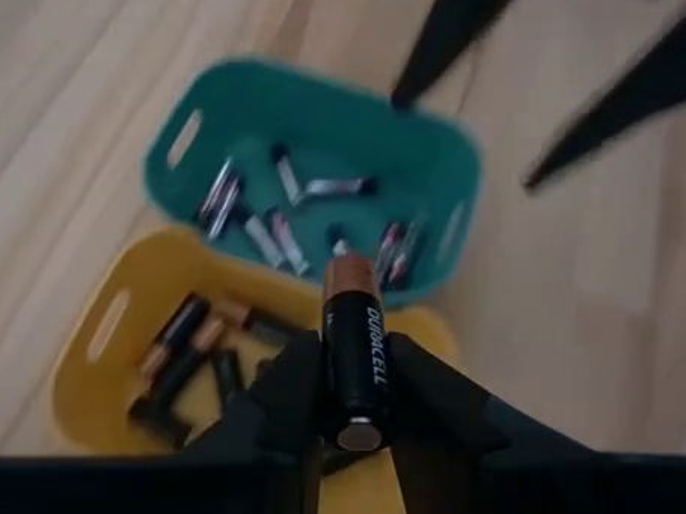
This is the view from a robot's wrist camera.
| line length the teal tray at pixel <255, 104> to the black-and-copper cylindrical battery at pixel <355, 336> (cm) | 21.7 |
| more distant: the teal tray at pixel <255, 104> or the black-and-copper cylindrical battery at pixel <355, 336> | teal tray |
| the black-and-copper cylindrical battery at pixel <355, 336> width estimate (cm) | 1.2 |
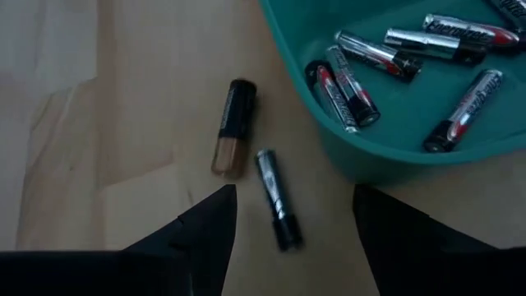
| line length the teal tray at pixel <306, 27> to the slimmer silvery battery at pixel <446, 48> (cm) | 6.8 |
| more distant: the teal tray or the dark battery at pixel <285, 225> | teal tray |
| the slimmer silvery battery at pixel <446, 48> width estimate (cm) | 1.0 |
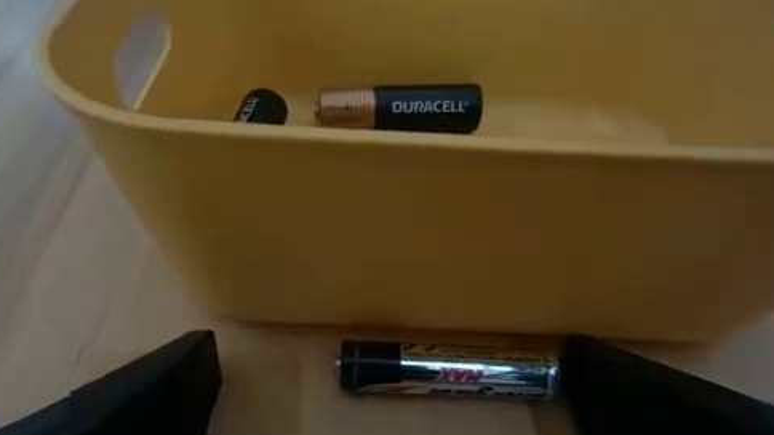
| line length the yellow tray at pixel <632, 213> to the battery at pixel <384, 367> (cm) | 5.0 |
| more distant: the yellow tray or the battery at pixel <384, 367> | battery |
